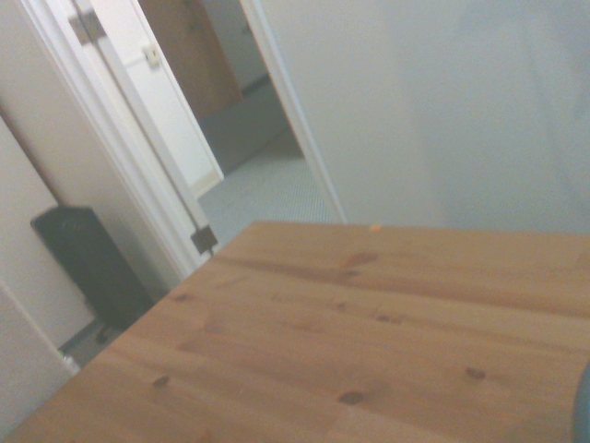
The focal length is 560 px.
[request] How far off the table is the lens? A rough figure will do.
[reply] 0.46 meters
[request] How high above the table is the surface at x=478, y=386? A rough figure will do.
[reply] 0.00 meters
